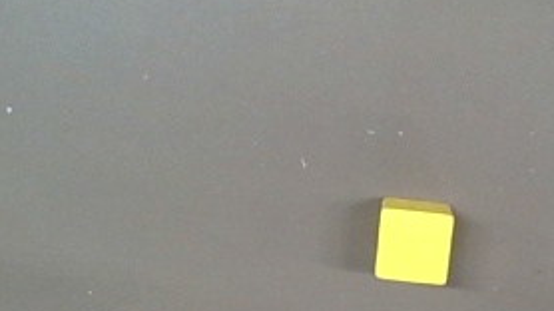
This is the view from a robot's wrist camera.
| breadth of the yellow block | 48 millimetres |
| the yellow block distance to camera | 526 millimetres |
